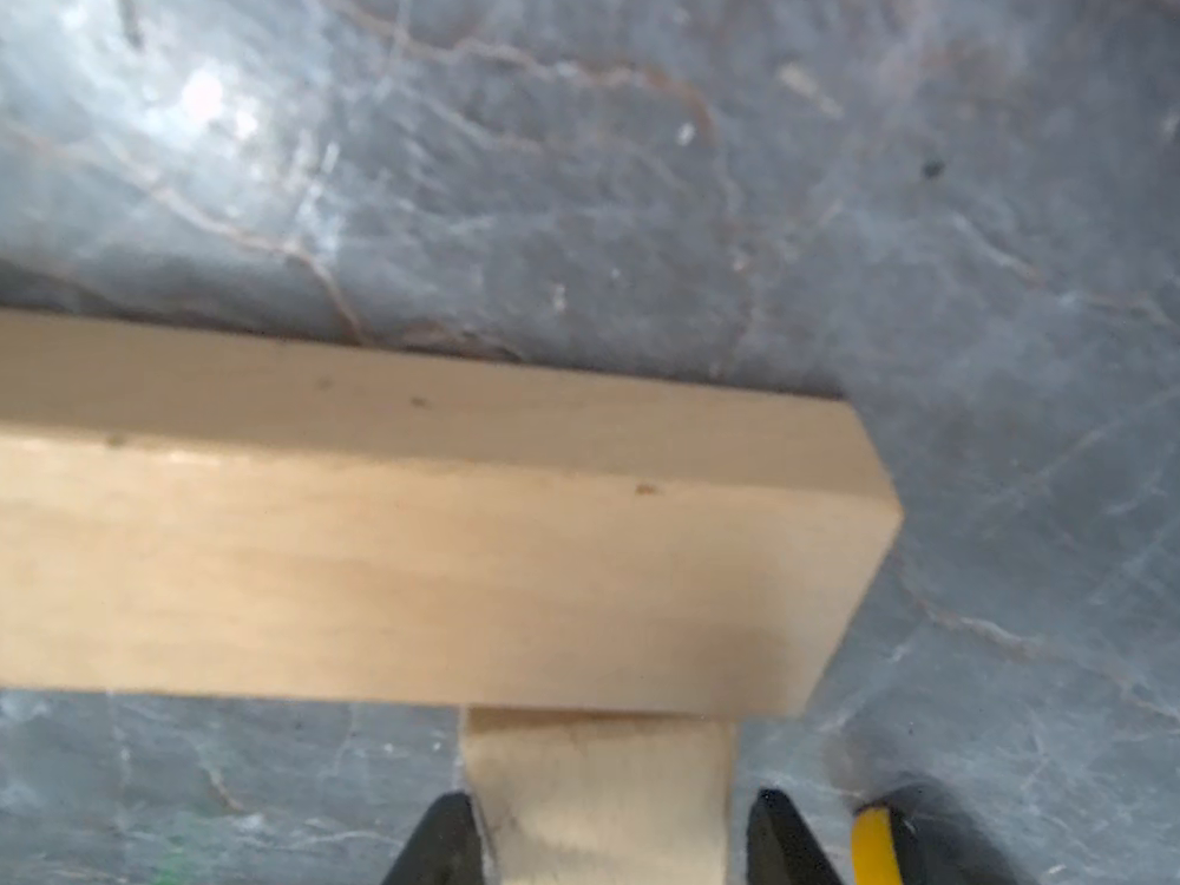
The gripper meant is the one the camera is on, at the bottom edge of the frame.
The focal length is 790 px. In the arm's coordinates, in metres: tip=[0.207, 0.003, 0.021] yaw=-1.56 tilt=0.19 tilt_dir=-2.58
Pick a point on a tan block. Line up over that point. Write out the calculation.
Tan block: pixel (287, 529)
Going straight down, the gripper lands at: (619, 845)
Error right in the picture ≈ -0.026 m
Error up in the picture ≈ 0.052 m
Picture right, in the arm's axes = (cos(yaw), sin(yaw)) = (cos(-1.56), sin(-1.56)) = (0.011, -1.000)
Picture up, in the arm's axes = (-sin(yaw), cos(yaw)) = (1.000, 0.011)
Move = error right × picture right + error up × picture up = -0.026 × (0.011, -1.000) + 0.052 × (1.000, 0.011) = (0.052, 0.027) m
New position = tip + move = (0.207, 0.003) + (0.052, 0.027) = (0.259, 0.030) m
Length of the move = √(0.052² + 0.027²) = 0.059 m
Lined up already (within 0.02 m)? 0.059 ≥ 0.02, so no
